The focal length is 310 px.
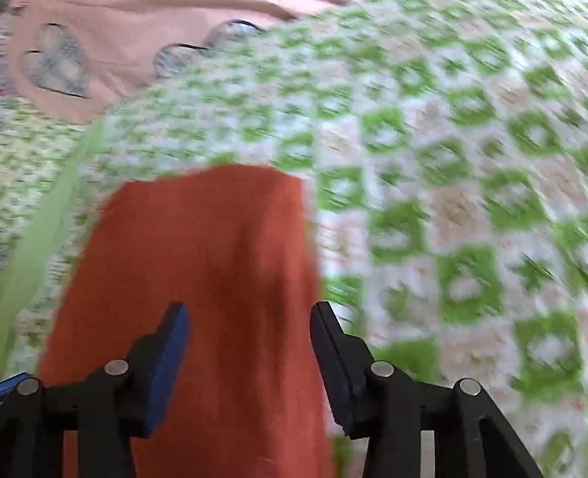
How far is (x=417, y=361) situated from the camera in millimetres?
147

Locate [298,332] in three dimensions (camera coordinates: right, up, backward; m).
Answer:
(0.003, -0.047, -0.153)

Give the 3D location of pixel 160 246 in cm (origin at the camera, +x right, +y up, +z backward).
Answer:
(-10.1, -0.6, -21.9)

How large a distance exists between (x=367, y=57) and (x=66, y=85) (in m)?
0.61

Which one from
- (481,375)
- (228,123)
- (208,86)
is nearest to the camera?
(481,375)

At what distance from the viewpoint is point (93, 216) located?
370mm

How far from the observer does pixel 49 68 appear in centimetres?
43.0

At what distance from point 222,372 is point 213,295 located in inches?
1.92

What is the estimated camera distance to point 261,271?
167 mm

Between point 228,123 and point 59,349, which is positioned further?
point 228,123

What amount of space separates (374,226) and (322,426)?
0.434 ft

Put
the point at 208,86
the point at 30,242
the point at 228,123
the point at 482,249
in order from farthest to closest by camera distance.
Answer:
the point at 30,242 → the point at 208,86 → the point at 228,123 → the point at 482,249

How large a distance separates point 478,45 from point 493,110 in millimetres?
88

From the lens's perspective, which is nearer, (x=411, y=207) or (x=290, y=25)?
(x=411, y=207)

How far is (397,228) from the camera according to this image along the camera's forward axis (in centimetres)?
20.0

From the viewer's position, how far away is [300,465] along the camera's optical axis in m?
0.12

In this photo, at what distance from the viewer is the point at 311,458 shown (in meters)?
0.12

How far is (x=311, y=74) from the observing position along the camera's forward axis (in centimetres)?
30.6

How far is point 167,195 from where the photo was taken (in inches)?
9.81

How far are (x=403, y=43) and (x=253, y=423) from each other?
34.9 cm

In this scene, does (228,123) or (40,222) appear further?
(40,222)

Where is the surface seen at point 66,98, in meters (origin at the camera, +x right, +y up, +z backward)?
(-0.505, 0.322, -0.509)
